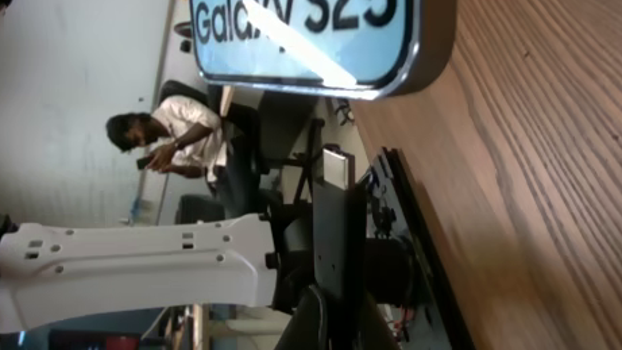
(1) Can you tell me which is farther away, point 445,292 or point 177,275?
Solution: point 445,292
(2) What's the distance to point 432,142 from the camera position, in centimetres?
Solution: 46
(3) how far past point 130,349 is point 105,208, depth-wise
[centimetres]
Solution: 149
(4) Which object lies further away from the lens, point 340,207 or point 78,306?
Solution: point 78,306
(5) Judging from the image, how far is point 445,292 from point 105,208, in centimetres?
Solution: 380
